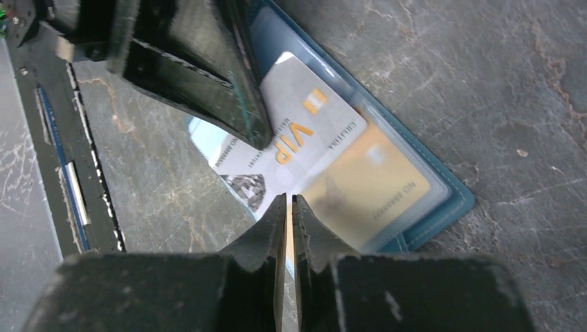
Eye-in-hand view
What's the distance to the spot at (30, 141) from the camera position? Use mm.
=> 356mm
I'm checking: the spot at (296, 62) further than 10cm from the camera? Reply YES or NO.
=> YES
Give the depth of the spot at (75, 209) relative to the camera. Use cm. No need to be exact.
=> 31cm
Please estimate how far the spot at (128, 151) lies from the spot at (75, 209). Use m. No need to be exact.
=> 0.12m
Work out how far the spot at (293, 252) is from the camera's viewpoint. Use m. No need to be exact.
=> 0.08m
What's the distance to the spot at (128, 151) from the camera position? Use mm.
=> 261mm
